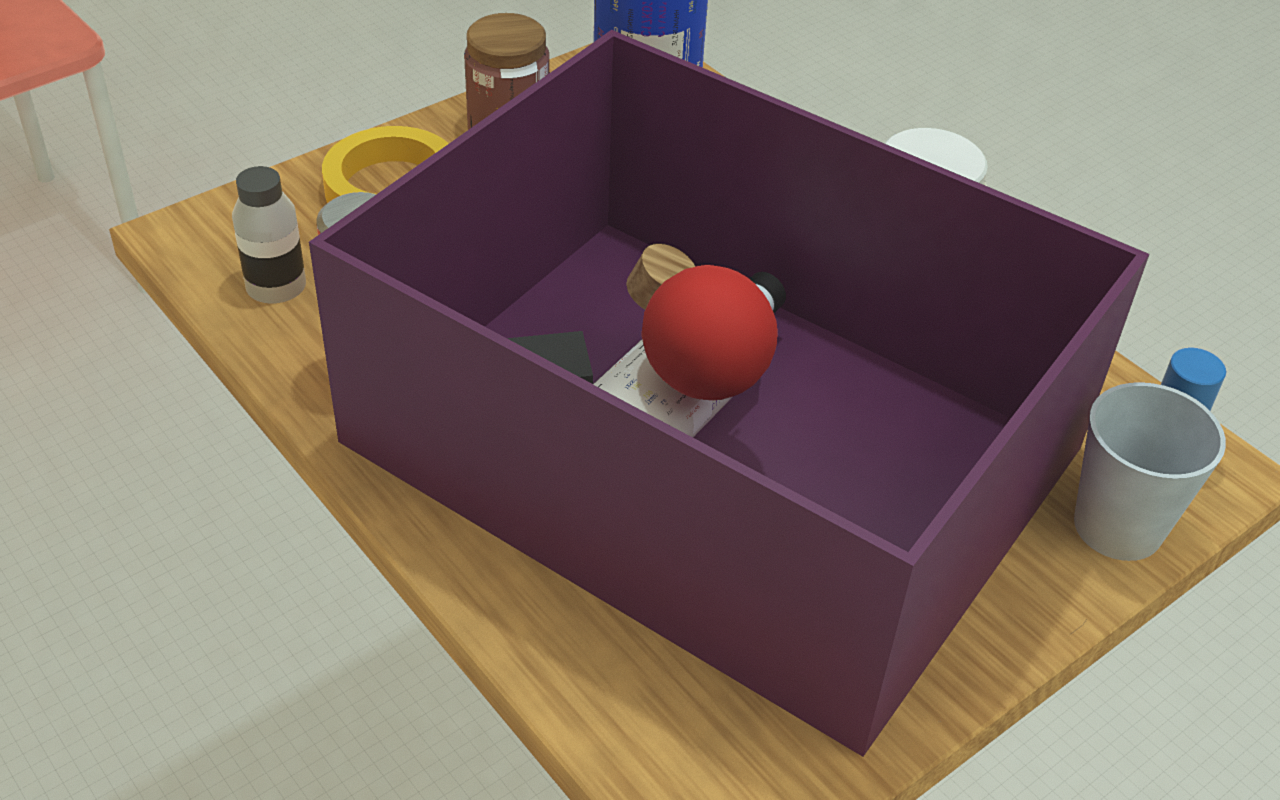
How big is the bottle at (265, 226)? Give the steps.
True size ≈ 10.1 cm
Edges: (255, 166), (279, 302)
Size in pixels = √((279 − 255)² + (302 − 166)²) = 138 px
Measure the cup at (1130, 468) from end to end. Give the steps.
True size ≈ 11.0 cm
Edges: (1082, 538), (1183, 393)
Size in pixels = √((1183 − 1082)² + (538 − 393)²) = 177 px
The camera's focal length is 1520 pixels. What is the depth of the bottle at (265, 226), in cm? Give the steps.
Distance = focal length × true size / size in pixels = 1520 × 10.1 / 138 = 111.2 cm
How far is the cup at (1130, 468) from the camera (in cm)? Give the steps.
Distance = focal length × true size / size in pixels = 1520 × 11.0 / 177 = 94.5 cm
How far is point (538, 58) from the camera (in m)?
1.190
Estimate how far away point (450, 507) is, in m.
0.967
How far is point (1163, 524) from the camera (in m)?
0.929
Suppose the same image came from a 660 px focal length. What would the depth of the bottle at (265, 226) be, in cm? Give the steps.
Distance = focal length × true size / size in pixels = 660 × 10.1 / 138 = 48.3 cm
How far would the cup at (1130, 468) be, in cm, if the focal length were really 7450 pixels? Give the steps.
Distance = focal length × true size / size in pixels = 7450 × 11.0 / 177 = 463.0 cm
